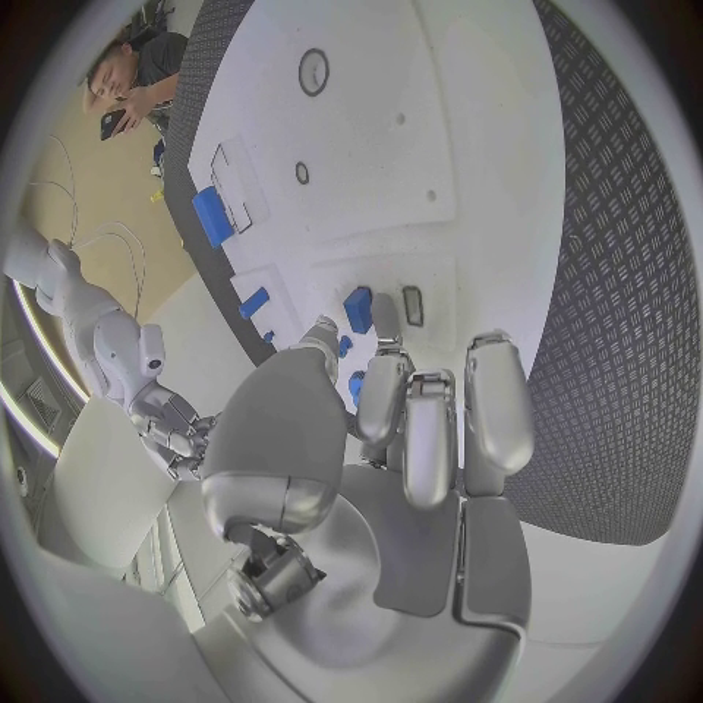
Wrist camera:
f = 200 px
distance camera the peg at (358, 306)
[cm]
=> 12.8 centimeters.
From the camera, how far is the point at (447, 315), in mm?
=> 109 millimeters.
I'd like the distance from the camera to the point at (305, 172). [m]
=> 0.106 meters.
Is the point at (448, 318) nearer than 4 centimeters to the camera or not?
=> No.
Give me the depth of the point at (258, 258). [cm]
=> 21.3 centimeters.
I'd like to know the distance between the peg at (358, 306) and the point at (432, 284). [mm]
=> 48 millimeters.
